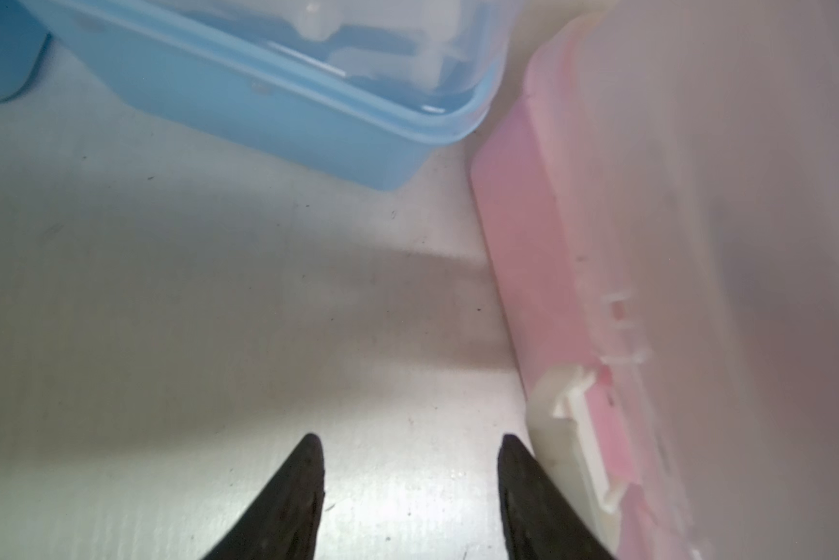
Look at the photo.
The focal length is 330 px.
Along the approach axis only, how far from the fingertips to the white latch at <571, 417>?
13mm.

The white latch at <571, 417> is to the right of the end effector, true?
Yes.

